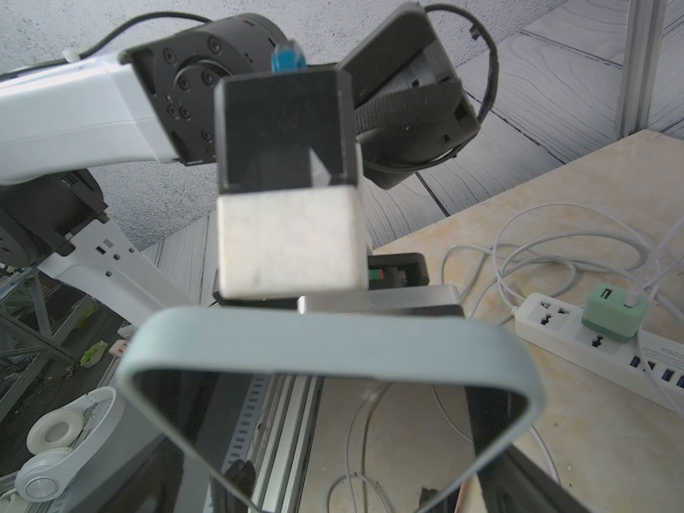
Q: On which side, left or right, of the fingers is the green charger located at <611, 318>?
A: right
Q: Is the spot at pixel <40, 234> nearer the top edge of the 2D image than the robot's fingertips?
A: yes
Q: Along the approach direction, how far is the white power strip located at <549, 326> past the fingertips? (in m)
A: 0.211 m
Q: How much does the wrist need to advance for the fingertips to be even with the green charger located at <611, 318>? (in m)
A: 0.174 m
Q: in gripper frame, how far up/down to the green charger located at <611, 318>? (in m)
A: 0.084 m down
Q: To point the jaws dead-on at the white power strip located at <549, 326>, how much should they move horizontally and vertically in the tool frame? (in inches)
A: 9.6 in to the right, 4.8 in down
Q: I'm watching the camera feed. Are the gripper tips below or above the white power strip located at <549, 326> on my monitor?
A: below
